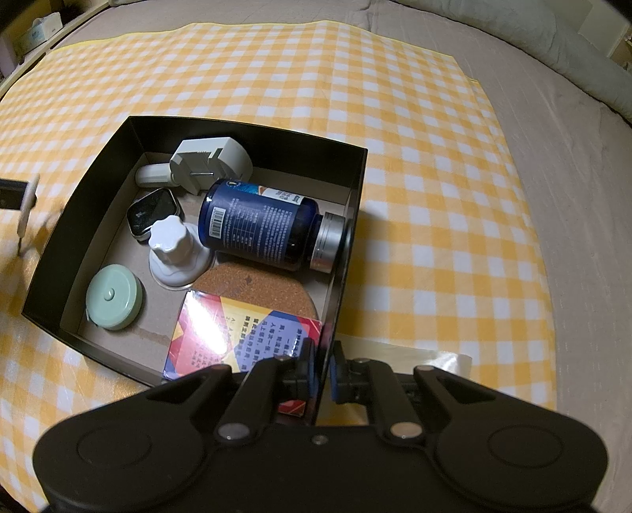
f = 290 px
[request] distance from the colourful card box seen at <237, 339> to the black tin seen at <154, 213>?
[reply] About 14.7 centimeters, straight-line.
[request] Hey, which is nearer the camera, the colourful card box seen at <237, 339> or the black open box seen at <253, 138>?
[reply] That's the colourful card box.
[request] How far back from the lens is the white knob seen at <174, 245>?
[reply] The depth is 18.5 centimeters.
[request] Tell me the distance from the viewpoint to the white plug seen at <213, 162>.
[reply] Close to 20.6 centimeters.
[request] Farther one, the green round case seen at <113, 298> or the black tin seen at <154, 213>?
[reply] It would be the black tin.
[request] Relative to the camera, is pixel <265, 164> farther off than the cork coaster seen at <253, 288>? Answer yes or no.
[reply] yes
